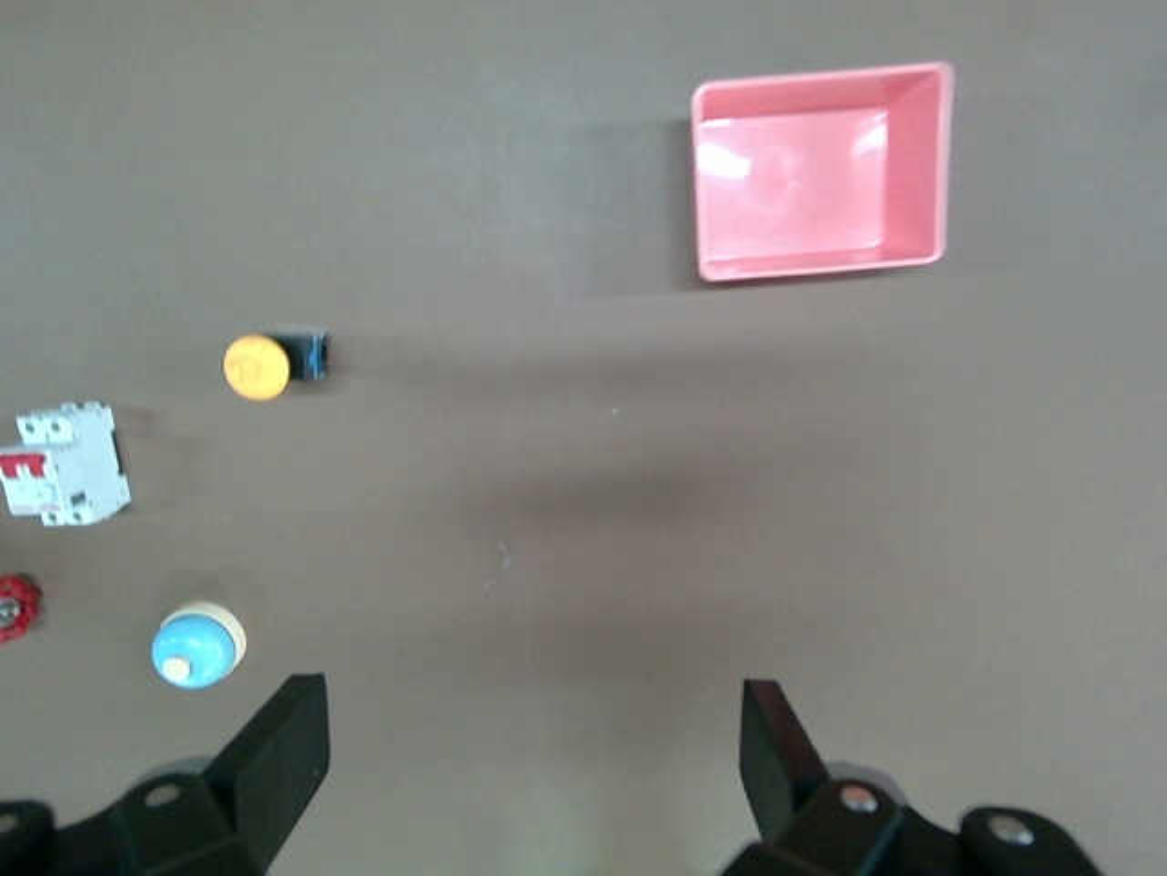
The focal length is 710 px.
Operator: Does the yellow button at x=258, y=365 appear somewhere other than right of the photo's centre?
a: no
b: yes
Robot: b: yes
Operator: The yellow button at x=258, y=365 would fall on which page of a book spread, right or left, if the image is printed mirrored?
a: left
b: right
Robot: b: right
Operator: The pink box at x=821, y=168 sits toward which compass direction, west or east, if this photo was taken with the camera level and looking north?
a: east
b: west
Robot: a: east
